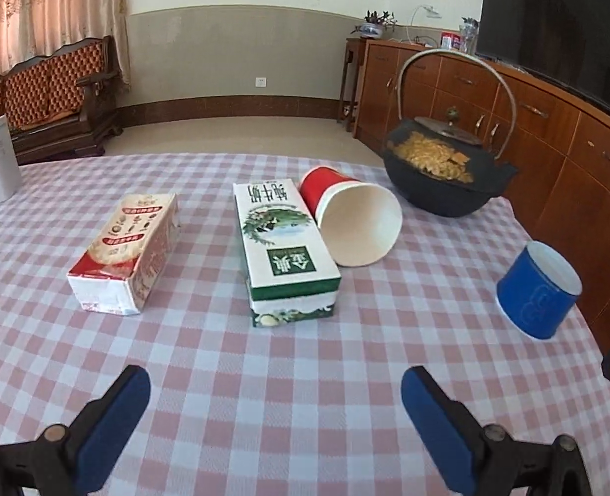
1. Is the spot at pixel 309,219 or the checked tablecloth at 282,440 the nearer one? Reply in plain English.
The checked tablecloth at 282,440, I think.
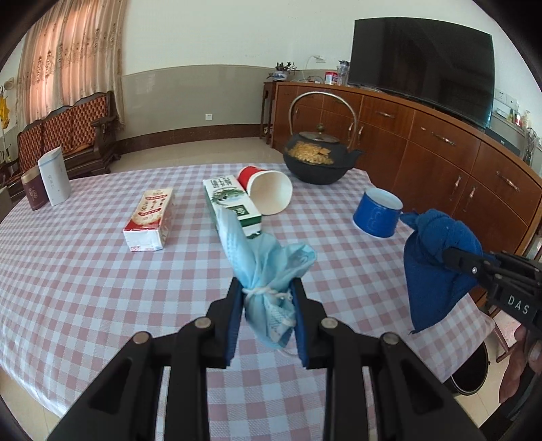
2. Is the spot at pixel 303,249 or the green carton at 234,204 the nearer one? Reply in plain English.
The spot at pixel 303,249, I think.
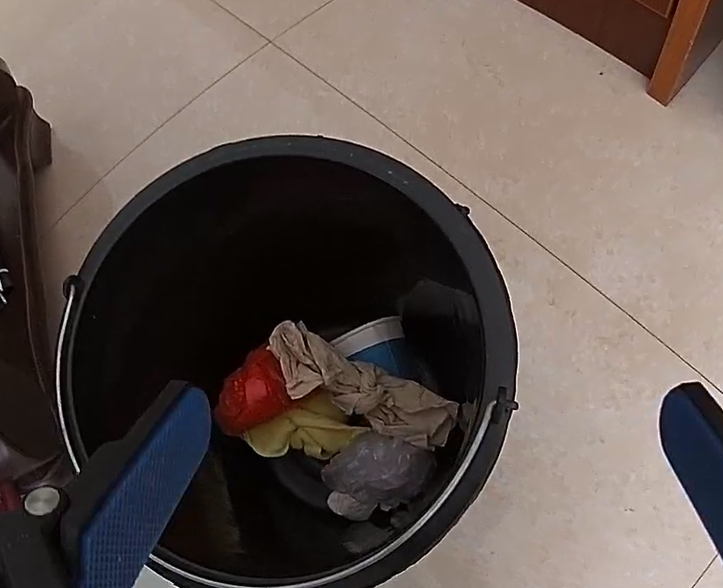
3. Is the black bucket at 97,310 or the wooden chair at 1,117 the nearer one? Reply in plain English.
The black bucket, I think.
